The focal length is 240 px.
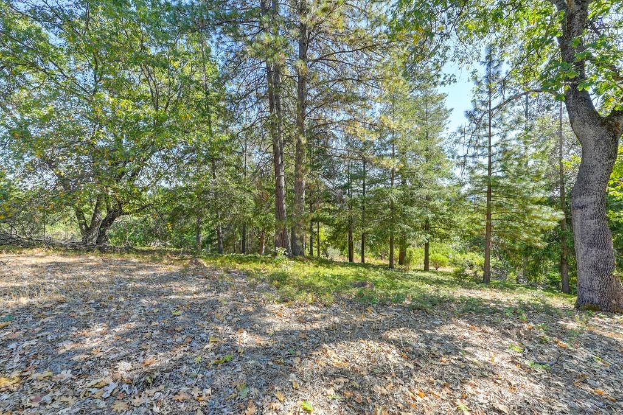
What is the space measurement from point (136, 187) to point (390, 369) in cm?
819

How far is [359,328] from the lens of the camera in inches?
151

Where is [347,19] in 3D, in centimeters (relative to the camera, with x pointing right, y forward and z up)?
(128, 855, 661)

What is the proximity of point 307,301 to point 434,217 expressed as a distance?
415 inches

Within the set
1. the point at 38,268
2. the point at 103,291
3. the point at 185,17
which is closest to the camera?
the point at 103,291

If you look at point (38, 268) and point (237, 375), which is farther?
point (38, 268)

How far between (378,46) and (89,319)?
1013 cm

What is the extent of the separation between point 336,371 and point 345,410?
0.53 m

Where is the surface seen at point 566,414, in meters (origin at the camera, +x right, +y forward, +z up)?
(2.38, 2.27, -1.93)

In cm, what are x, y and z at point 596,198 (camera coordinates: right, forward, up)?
(575, 489, 18)

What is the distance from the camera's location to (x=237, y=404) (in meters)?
2.23

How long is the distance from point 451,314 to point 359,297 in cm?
180

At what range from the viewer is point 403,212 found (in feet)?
38.9

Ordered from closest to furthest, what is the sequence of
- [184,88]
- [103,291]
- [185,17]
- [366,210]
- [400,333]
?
[400,333] < [103,291] < [185,17] < [184,88] < [366,210]

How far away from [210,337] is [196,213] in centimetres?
682

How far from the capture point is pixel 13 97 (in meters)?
7.69

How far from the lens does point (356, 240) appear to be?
1691 centimetres

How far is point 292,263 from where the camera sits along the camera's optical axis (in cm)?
854

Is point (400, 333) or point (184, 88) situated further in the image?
point (184, 88)

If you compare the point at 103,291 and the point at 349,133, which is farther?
the point at 349,133

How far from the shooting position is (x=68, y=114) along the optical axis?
22.9ft

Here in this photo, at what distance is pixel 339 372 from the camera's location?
9.14 feet

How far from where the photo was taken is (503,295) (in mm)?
7297
